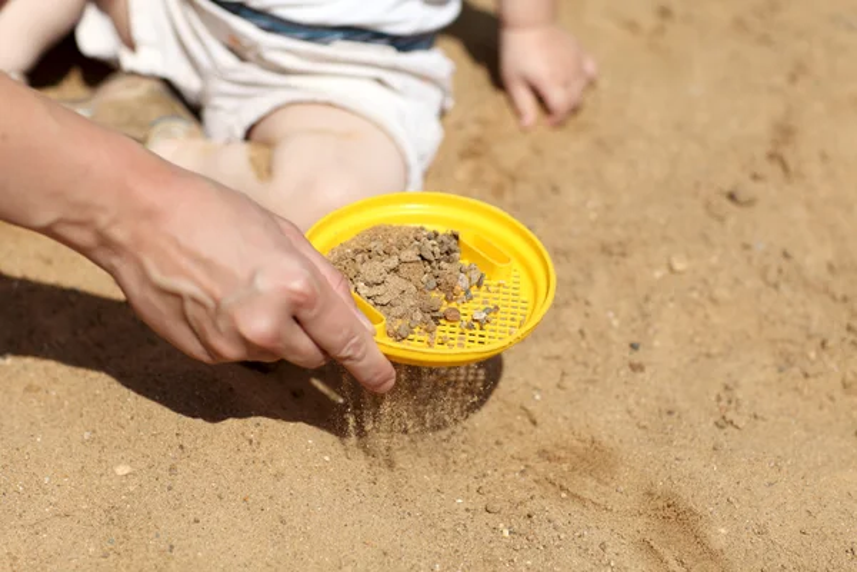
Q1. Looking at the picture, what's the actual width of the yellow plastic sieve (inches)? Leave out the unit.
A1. 5.3

